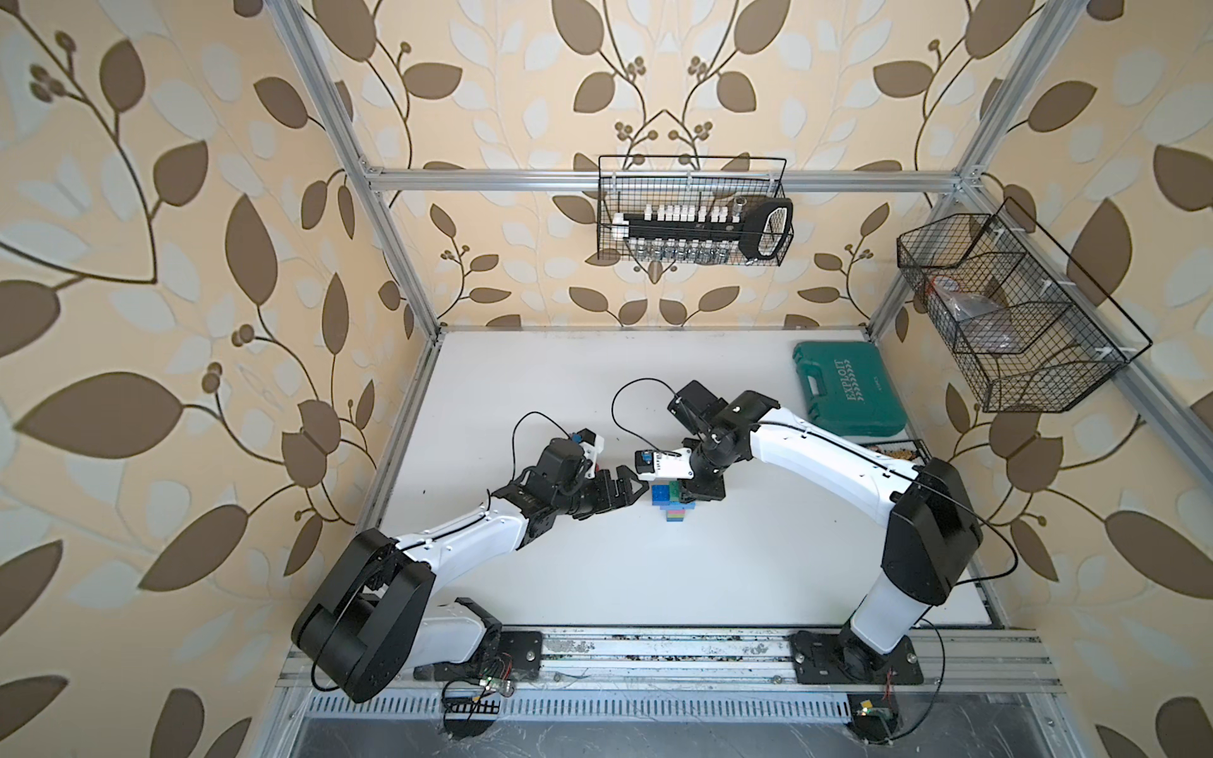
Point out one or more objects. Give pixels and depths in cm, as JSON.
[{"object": "plastic bag in basket", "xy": [985, 323], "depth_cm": 71.3}, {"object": "aluminium frame post", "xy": [1049, 40], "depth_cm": 73.4}, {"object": "horizontal aluminium frame bar", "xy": [581, 180], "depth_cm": 92.4}, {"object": "black socket set holder", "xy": [754, 228], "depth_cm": 84.9}, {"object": "green plastic tool case", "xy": [850, 388], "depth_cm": 103.7}]
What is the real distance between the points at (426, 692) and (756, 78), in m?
1.15
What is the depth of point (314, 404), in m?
0.83
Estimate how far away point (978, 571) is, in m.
0.89
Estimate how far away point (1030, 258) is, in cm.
74.9
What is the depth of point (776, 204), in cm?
81.5
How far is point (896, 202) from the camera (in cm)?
98.9
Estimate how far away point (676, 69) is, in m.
0.80
